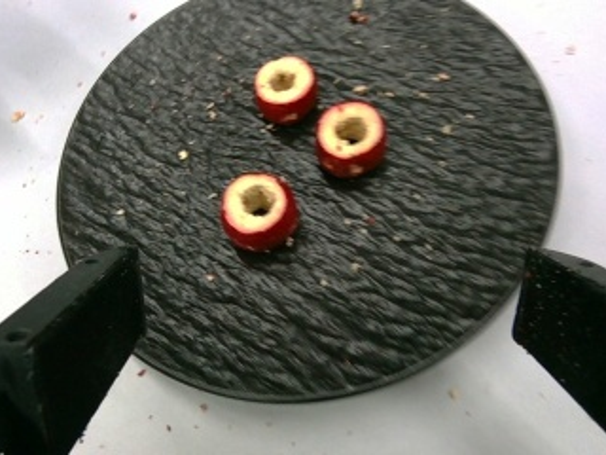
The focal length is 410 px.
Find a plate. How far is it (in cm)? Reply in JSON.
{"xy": [419, 285], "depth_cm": 14.8}
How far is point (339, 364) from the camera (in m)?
0.14
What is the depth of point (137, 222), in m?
0.18
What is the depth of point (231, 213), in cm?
15.7
